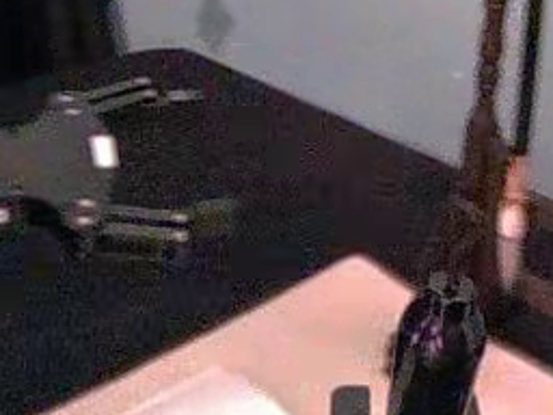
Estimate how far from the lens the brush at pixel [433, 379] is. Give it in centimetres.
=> About 12.9 cm from the camera.
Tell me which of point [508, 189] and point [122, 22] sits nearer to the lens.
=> Pretty sure it's point [508, 189].
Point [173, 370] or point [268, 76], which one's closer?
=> The nearer one is point [173, 370].
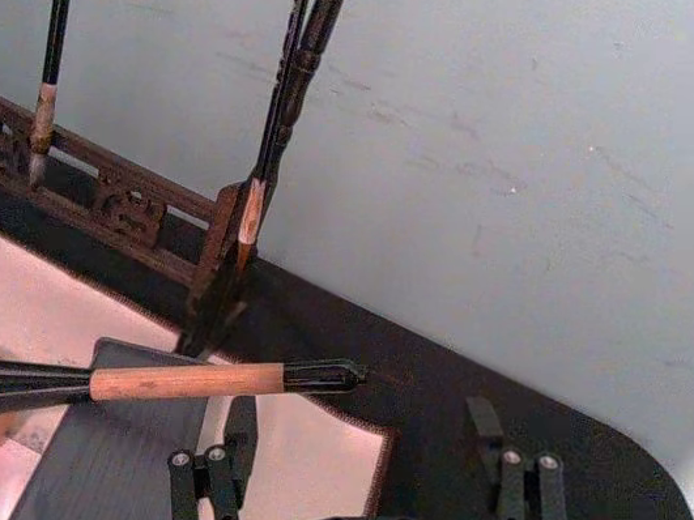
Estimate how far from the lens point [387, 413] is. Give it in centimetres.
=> About 36.6 cm from the camera.
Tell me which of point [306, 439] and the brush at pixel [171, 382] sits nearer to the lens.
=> Pretty sure it's the brush at pixel [171, 382].
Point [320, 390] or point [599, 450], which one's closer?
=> The nearer one is point [320, 390].
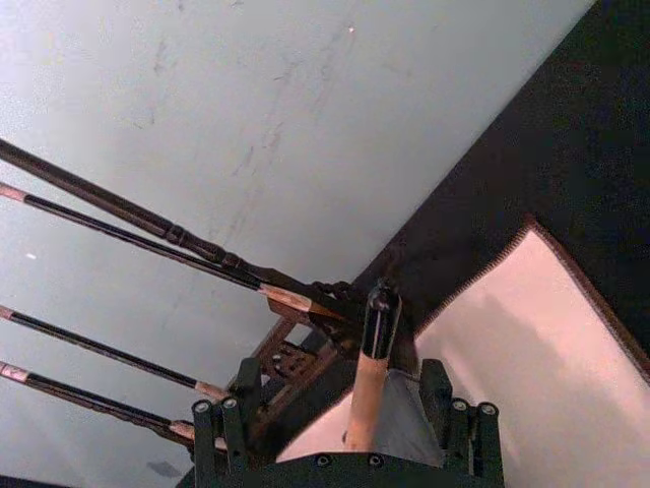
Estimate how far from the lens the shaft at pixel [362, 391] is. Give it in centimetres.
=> About 19.3 cm from the camera.
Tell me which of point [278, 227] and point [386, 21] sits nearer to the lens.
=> Pretty sure it's point [386, 21].
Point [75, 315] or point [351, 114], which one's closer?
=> The nearer one is point [351, 114].
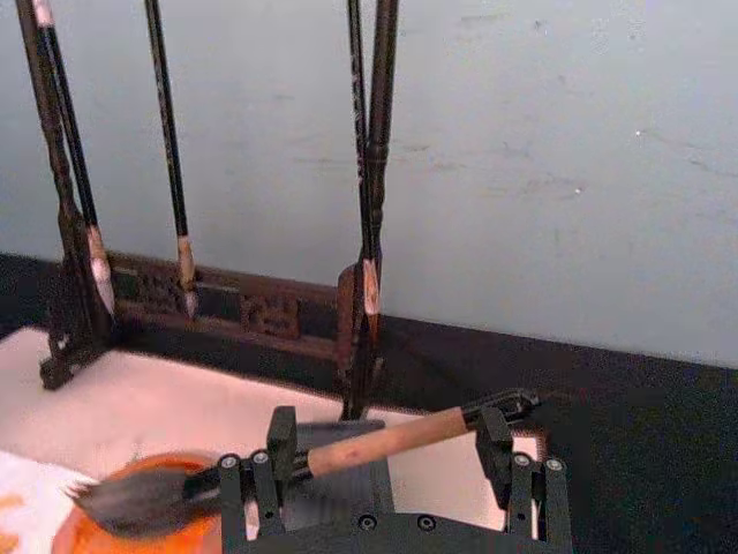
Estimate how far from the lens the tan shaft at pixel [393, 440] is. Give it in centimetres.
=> About 22.3 cm from the camera.
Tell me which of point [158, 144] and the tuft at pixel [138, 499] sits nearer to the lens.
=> Pretty sure it's the tuft at pixel [138, 499].
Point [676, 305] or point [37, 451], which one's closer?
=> The nearer one is point [37, 451].
